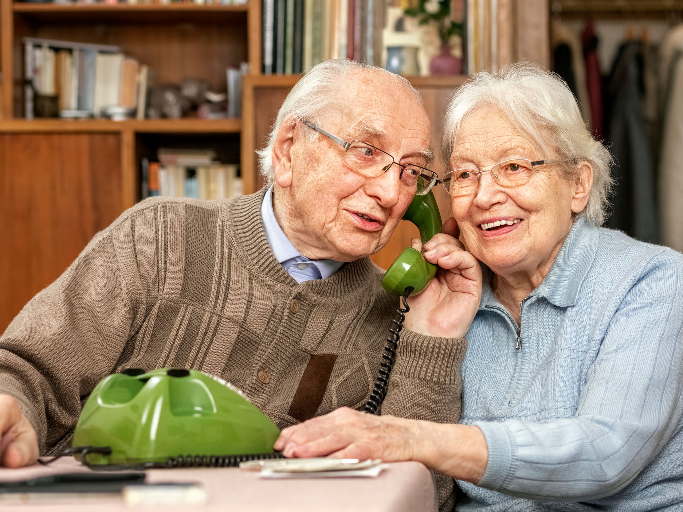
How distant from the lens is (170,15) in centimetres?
351

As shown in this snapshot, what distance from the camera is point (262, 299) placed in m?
1.64

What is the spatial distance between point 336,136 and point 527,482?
2.65ft

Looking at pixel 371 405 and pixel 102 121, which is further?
pixel 102 121

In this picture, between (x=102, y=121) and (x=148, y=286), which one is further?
(x=102, y=121)

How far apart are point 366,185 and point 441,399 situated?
1.54 ft

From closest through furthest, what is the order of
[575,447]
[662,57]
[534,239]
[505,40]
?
[575,447], [534,239], [505,40], [662,57]

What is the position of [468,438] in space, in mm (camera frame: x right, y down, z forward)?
(196, 281, 1177)

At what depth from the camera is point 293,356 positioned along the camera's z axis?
1.63 m

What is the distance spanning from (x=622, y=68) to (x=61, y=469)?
342 cm

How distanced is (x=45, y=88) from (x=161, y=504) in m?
3.10

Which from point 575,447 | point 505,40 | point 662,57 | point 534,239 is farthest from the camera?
point 662,57

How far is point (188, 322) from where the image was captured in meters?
1.60

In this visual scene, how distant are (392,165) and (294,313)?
381mm

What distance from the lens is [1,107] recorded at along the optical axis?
334 centimetres

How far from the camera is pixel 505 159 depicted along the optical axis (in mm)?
1585

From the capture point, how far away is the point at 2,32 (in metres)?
3.34

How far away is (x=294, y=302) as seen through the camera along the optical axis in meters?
1.64

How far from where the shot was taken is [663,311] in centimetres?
136

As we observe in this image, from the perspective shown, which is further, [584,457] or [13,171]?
[13,171]

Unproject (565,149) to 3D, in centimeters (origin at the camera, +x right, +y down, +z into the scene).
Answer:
(47, -22, 160)

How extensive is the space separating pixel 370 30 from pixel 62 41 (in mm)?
1526

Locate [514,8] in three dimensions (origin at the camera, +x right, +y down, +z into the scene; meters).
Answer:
(0.71, -1.02, 3.14)
